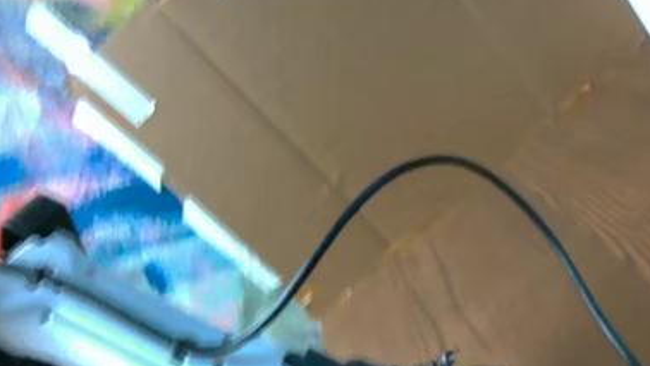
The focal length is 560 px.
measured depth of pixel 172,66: 96cm
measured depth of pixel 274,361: 31cm
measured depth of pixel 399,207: 102cm
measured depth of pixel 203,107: 98cm
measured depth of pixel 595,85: 94cm
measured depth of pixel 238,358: 31cm
